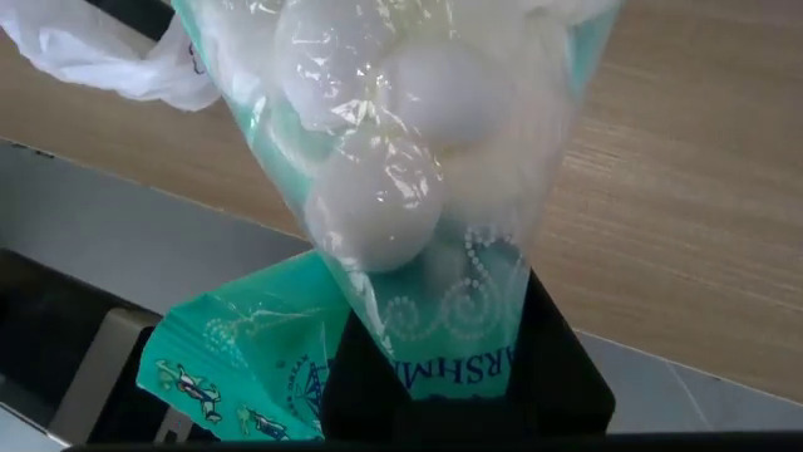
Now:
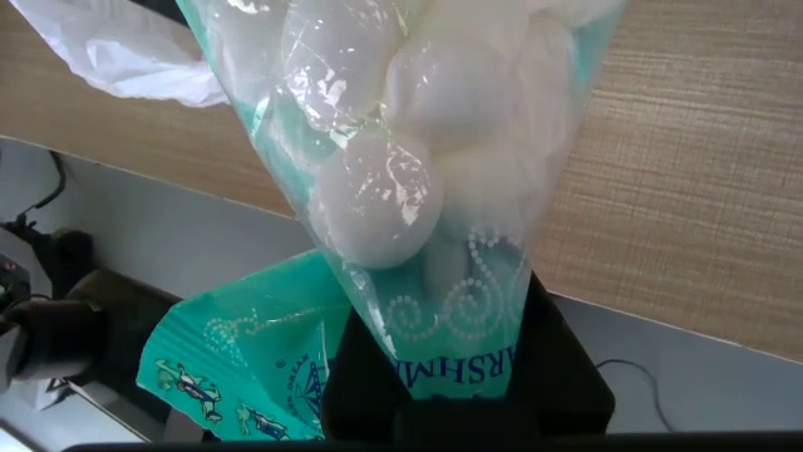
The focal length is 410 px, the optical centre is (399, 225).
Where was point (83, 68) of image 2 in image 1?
[32, 51]
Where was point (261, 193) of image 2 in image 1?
[187, 184]
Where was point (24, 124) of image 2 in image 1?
out of view
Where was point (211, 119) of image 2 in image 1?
[146, 113]
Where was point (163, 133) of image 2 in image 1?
[95, 121]
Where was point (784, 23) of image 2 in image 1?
[588, 94]
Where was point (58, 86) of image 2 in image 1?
out of view
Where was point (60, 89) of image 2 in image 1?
out of view
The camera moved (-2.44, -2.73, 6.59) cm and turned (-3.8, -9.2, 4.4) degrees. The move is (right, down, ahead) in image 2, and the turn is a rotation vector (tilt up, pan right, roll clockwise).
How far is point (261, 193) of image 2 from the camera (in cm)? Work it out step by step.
Same point in image 1: (187, 184)
Lens distortion: small
Without the rotation = (187, 184) rotated by (3.8, 9.2, -4.4) degrees = (260, 173)
Parallax in y = 173 - 193 = -20 px
Pixels from centre = 173 - 225 = -52 px
Depth = (focal length * move down - pixels from centre * move ahead) / parallax = (410 * (-2.73) - (-52) * 6.59) / (-20) = (-1119.3 - (-342.68)) / (-20) = -776.62 / (-20) = 38.8 cm
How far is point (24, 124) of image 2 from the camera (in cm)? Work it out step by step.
Same point in image 1: out of view, so can't triangulate
Depth: about 52.0 cm
